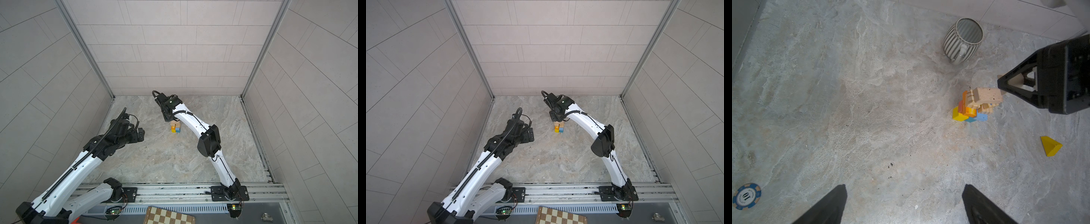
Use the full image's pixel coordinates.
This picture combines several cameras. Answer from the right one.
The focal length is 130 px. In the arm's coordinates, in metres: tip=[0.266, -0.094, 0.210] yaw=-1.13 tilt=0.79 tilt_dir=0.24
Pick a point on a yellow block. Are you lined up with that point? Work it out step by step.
Yellow block: pixel (957, 115)
Where the gripper would land if lowered vertically: (886, 172)
Offset right in the picture: about 0.182 m
Offset up in the picture: about 0.129 m
Picture right, in the arm's axes = (cos(yaw), sin(yaw)) = (cos(-1.13), sin(-1.13)) = (0.427, -0.904)
Picture up, in the arm's axes = (-sin(yaw), cos(yaw)) = (0.904, 0.427)
Move = offset right * picture right + offset up * picture up = 0.182 * (0.427, -0.904) + 0.129 * (0.904, 0.427) = (0.194, -0.109) m
Goal = tip + move = (0.266, -0.094) + (0.194, -0.109) = (0.460, -0.203) m
Length of the move = sqrt(0.194^2 + (-0.109)^2) = 0.223 m
Lined up (within 0.02 m)? 0.223 >= 0.02, so no
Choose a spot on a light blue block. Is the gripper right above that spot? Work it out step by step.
Light blue block: pixel (982, 117)
Where the gripper would land if lowered vertically: (886, 172)
Offset right in the picture: about 0.222 m
Offset up in the picture: about 0.115 m
Picture right, in the arm's axes = (cos(yaw), sin(yaw)) = (cos(-1.13), sin(-1.13)) = (0.427, -0.904)
Picture up, in the arm's axes = (-sin(yaw), cos(yaw)) = (0.904, 0.427)
Move = offset right * picture right + offset up * picture up = 0.222 * (0.427, -0.904) + 0.115 * (0.904, 0.427) = (0.199, -0.152) m
Goal = tip + move = (0.266, -0.094) + (0.199, -0.152) = (0.465, -0.246) m
Length of the move = sqrt(0.199^2 + (-0.152)^2) = 0.250 m
Lined up (within 0.02 m)? 0.250 >= 0.02, so no
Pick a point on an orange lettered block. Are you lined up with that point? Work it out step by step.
Orange lettered block: pixel (971, 110)
Where the gripper would land if lowered vertically: (886, 172)
Offset right in the picture: about 0.193 m
Offset up in the picture: about 0.129 m
Picture right, in the arm's axes = (cos(yaw), sin(yaw)) = (cos(-1.13), sin(-1.13)) = (0.427, -0.904)
Picture up, in the arm's axes = (-sin(yaw), cos(yaw)) = (0.904, 0.427)
Move = offset right * picture right + offset up * picture up = 0.193 * (0.427, -0.904) + 0.129 * (0.904, 0.427) = (0.199, -0.119) m
Goal = tip + move = (0.266, -0.094) + (0.199, -0.119) = (0.465, -0.213) m
Length of the move = sqrt(0.199^2 + (-0.119)^2) = 0.232 m
Lined up (within 0.02 m)? 0.232 >= 0.02, so no
